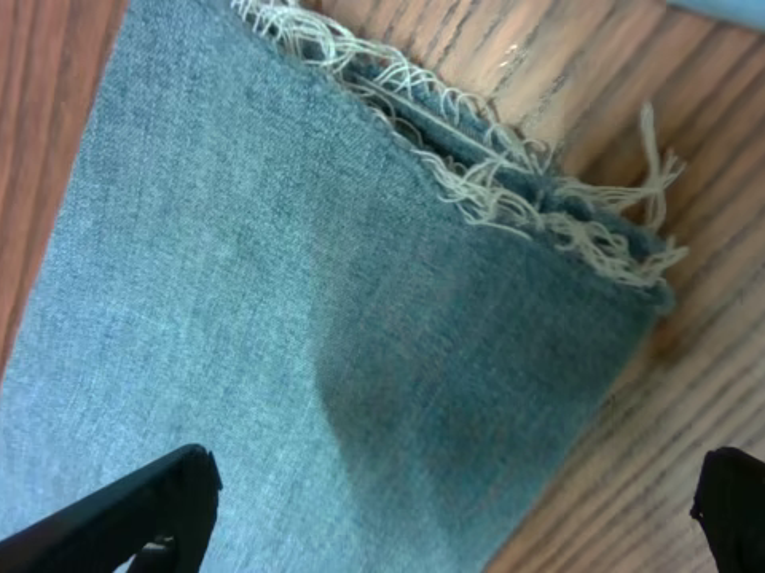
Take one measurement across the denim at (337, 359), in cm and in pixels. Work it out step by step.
True size ≈ 15.9 cm
Opposite edges: (43, 262), (574, 437)
Apparent size = √((574 - 43)² + (437 - 262)²) = 559 px
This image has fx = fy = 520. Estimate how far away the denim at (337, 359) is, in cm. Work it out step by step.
Depth = focal length × true size / apparent size = 520 × 15.9 / 559 = 14.8 cm
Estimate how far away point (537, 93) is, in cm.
11.0
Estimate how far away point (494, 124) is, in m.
0.113
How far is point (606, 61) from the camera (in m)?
0.105
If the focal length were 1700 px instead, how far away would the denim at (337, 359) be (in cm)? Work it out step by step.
Depth = focal length × true size / apparent size = 1700 × 15.9 / 559 = 48.4 cm
